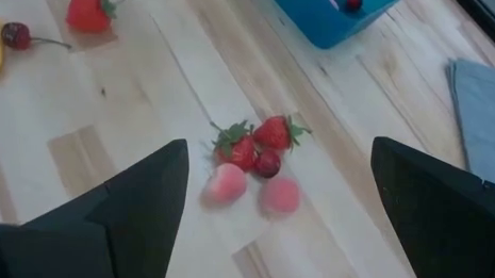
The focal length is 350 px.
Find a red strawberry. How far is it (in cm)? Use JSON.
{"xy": [279, 132], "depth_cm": 31.2}
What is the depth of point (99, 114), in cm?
30.1
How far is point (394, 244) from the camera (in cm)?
31.9
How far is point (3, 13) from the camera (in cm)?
32.1
